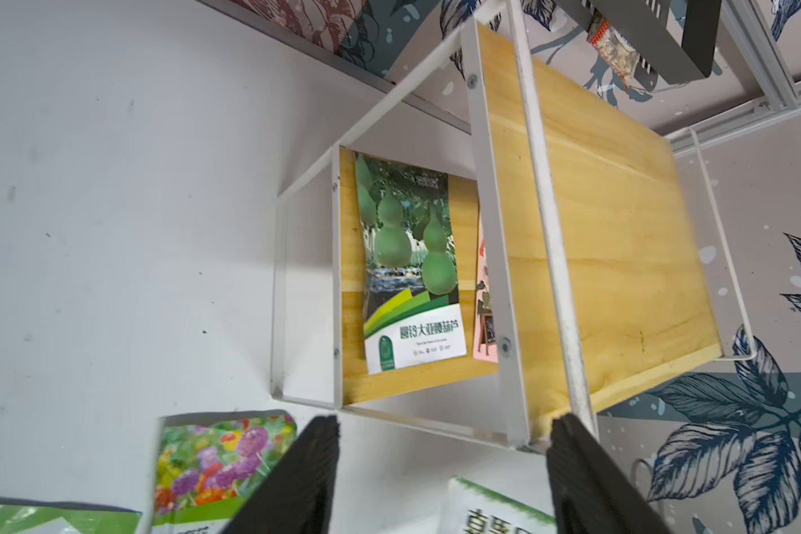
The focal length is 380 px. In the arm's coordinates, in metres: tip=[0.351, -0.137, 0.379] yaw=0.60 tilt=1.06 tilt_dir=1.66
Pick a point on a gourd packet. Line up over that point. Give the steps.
Gourd packet: at (408, 263)
Going straight down, the gripper lands at: (181, 396)
Gap right in the picture ~ 0.129 m
Gap up in the picture ~ 0.106 m
Picture right, in the arm's axes = (cos(yaw), sin(yaw)) = (cos(0.60), sin(0.60)) = (0.825, 0.565)
Picture up, in the arm's axes = (-sin(yaw), cos(yaw)) = (-0.565, 0.825)
Move = gap right * picture right + gap up * picture up = 0.129 * (0.825, 0.565) + 0.106 * (-0.565, 0.825) = (0.047, 0.160) m
New position = tip + move = (0.351, -0.137) + (0.047, 0.160) = (0.398, 0.023) m
Distance to move = sqrt(0.047**2 + 0.160**2) = 0.167 m
Lined up to begin with (within 0.02 m)? 0.167 >= 0.02, so no
